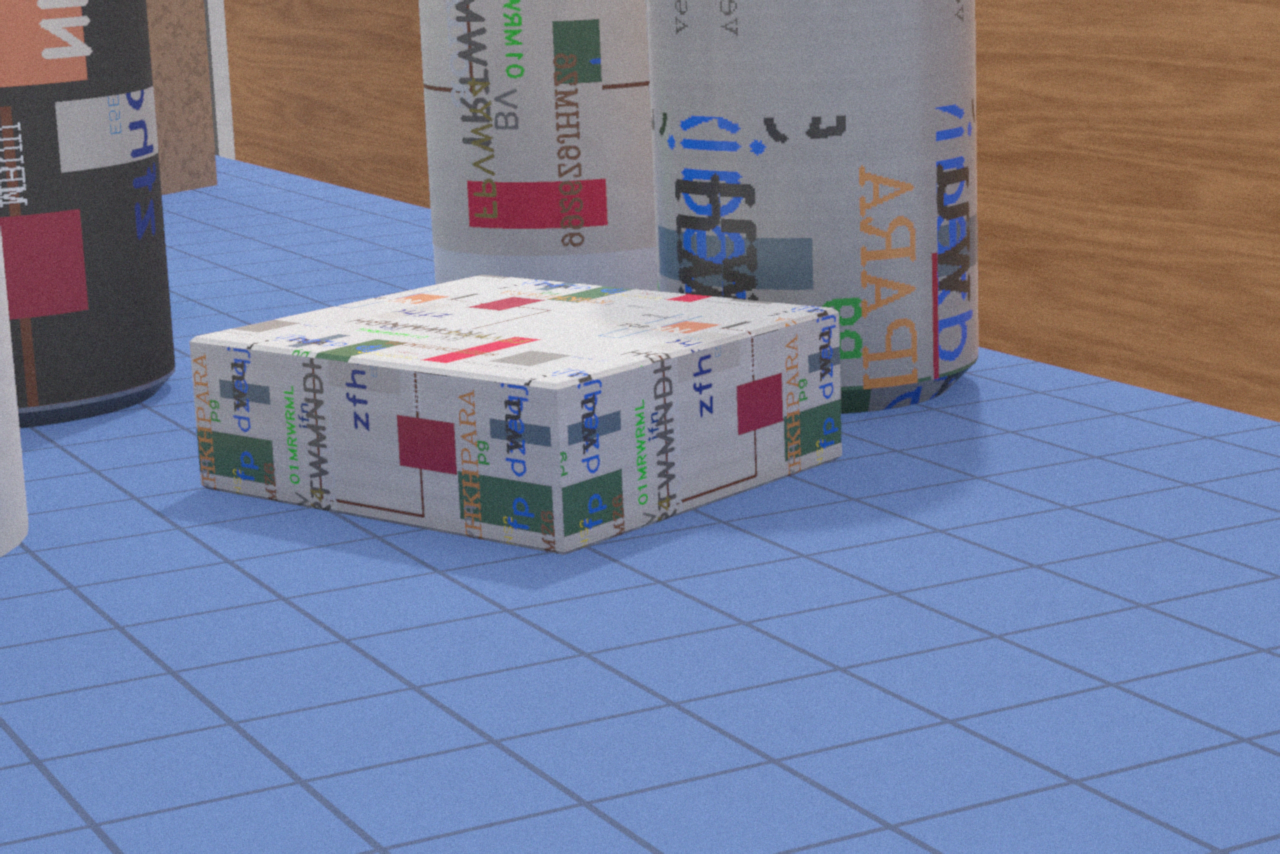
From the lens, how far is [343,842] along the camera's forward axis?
0.28 meters

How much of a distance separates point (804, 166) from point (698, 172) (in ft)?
0.07

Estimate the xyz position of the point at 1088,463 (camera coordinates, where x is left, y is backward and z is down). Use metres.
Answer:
(-0.080, -0.448, 0.006)

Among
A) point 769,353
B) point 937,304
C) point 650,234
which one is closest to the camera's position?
point 769,353

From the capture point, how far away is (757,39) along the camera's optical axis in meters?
0.48

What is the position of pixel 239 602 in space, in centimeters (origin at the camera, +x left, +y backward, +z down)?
(6.1, -38.2, 2.7)

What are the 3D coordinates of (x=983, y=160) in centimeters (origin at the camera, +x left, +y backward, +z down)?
(-13.6, -100.2, -10.6)

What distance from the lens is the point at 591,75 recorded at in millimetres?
605

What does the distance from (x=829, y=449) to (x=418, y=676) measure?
5.18 inches

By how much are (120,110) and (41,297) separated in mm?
42

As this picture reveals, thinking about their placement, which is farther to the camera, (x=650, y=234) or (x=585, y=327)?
(x=650, y=234)

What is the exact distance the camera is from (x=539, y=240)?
61.3 cm

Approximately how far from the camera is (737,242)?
48.7cm

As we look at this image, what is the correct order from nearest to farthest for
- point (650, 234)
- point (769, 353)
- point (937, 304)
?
point (769, 353) → point (937, 304) → point (650, 234)

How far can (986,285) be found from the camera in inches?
39.82

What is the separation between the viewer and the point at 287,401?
43.5cm

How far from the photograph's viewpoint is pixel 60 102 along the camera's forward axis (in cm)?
50.1

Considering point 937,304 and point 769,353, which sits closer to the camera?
point 769,353

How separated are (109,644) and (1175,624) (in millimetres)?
152

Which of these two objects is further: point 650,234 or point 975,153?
point 650,234

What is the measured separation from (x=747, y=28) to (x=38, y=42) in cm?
14.0

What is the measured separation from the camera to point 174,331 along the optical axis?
2.024 feet

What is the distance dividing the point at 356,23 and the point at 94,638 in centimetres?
124.7
